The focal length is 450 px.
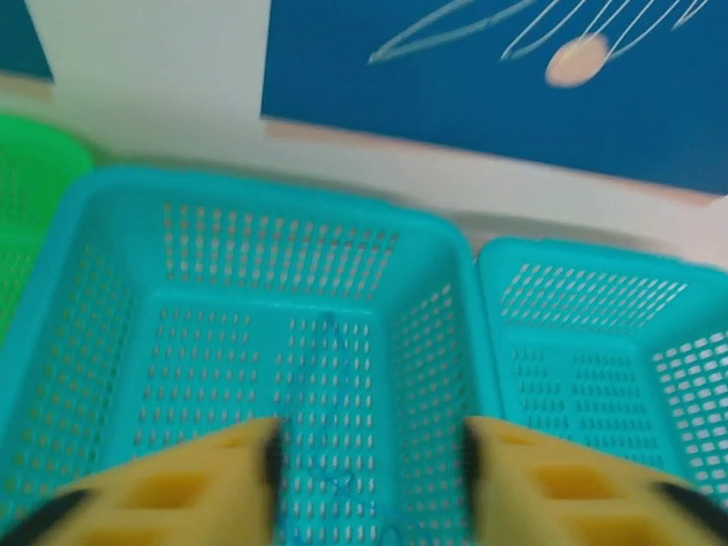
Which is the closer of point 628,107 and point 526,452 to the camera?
point 526,452

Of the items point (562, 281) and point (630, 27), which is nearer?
point (630, 27)

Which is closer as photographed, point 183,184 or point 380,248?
point 183,184

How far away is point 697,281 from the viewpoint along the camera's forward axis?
0.381 metres

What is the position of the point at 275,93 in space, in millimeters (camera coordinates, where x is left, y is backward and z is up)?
(57, -291, 116)

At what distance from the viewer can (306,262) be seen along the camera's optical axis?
1.134ft

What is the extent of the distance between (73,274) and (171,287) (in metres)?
0.101

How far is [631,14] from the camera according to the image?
25.4 centimetres

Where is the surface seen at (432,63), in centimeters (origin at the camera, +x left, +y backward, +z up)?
(-4.2, -27.6, 12.9)

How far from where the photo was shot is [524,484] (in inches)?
2.53

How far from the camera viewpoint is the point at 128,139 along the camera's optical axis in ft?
1.043

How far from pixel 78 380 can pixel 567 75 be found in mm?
350

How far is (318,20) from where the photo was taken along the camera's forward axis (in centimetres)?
25.0

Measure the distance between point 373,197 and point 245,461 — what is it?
1.063 ft

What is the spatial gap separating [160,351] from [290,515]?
0.482 ft

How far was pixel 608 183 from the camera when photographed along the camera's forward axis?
1.251 ft

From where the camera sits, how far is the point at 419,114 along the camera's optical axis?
310 millimetres

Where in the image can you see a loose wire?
(346, 484)
